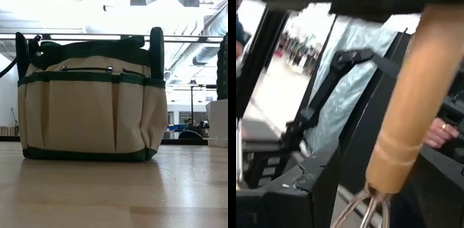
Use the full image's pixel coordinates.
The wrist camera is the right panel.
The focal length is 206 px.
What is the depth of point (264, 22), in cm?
47.8
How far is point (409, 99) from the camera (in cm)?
7.0
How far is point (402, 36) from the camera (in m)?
2.015
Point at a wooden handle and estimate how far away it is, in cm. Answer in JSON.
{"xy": [413, 108], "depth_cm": 7.0}
